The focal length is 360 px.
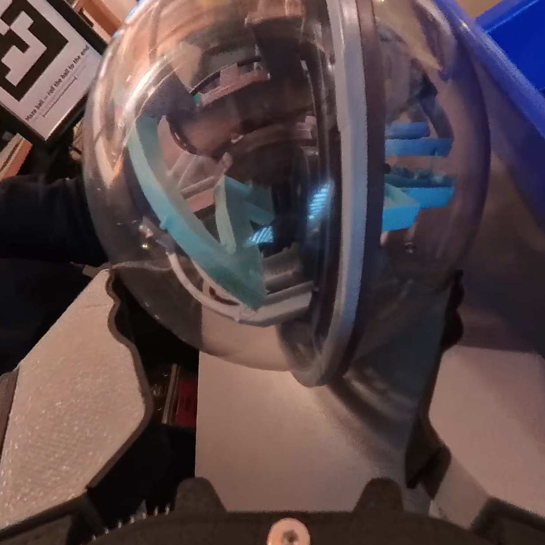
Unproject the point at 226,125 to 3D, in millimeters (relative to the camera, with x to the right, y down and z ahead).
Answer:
(-11, -38, 97)

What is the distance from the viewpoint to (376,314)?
0.102 metres

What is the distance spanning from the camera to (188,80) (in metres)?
0.100

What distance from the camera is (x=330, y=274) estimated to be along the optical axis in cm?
8.5

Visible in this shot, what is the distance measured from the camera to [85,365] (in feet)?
0.277

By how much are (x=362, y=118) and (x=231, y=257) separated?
4.4 cm

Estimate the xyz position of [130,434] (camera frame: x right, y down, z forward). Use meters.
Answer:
(-0.027, 0.031, 0.067)

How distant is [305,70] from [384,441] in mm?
150

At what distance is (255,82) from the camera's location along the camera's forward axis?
0.316ft

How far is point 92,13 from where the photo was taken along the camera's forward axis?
4.602 metres

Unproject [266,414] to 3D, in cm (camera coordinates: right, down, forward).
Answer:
(-0.2, 8.2, 20.3)

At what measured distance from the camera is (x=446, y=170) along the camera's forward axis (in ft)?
0.315

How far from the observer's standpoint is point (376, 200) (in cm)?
7.7

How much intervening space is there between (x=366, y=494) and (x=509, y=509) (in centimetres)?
2.3

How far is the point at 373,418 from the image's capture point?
166 millimetres
